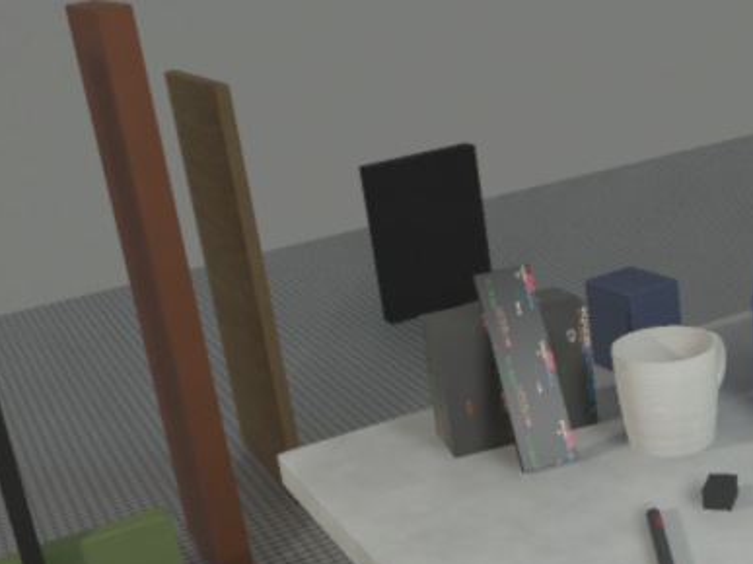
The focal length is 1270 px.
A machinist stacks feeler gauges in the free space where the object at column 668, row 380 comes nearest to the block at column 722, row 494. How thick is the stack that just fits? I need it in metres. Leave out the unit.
0.06
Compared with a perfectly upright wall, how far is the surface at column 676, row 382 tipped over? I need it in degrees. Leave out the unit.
2
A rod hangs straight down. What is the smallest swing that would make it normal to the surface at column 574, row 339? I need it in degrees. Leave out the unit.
90
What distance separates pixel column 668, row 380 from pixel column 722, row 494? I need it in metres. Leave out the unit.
0.10
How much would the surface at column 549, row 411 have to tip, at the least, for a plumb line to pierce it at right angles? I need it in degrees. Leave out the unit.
63
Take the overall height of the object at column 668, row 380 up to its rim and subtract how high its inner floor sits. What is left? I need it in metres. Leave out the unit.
0.07
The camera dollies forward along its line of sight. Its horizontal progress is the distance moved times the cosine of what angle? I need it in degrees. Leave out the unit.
16
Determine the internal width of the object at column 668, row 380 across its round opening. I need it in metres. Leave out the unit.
0.08
